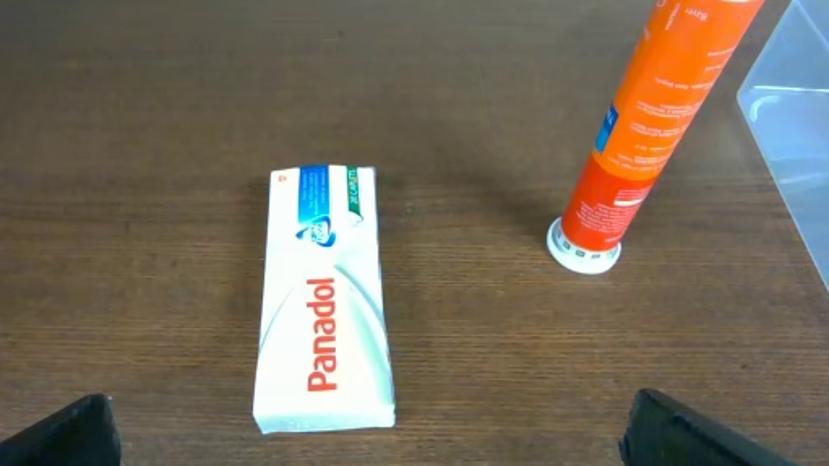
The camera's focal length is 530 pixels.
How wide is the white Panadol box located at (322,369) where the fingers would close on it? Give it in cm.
4.8

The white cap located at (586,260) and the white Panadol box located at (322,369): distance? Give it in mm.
137

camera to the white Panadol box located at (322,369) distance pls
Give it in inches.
7.7

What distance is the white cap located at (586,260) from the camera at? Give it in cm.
25.0

